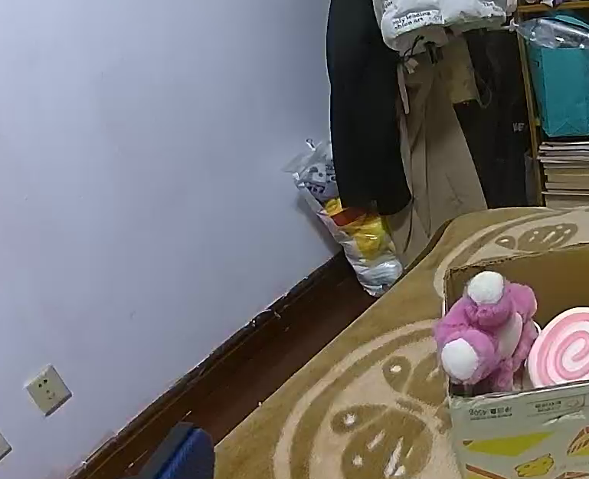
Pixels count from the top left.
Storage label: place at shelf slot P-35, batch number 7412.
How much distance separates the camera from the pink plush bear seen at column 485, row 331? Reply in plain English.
I'd estimate 23.9cm.
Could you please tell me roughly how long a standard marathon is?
About 42.2 kilometres.
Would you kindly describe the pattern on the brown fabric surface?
It has pale, rounded cartoon-like face designs on a brown background.
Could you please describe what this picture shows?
The picture shows a corner of a room with a pale wall, hanging dark and tan clothes, and a brown patterned fabric surface holding an open cardboard box with a pink and white plush toy and a pink swirled item inside.
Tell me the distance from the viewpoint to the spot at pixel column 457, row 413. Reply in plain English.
It's about 24.3cm away.
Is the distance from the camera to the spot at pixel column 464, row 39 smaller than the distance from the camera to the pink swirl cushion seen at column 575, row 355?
nope
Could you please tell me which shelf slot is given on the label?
The shelf slot is P-35.
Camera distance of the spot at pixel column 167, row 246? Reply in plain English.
The camera is 112.4cm from the spot at pixel column 167, row 246.
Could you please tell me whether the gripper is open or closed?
I can't tell, because not enough of the gripper is clearly visible in the photo.
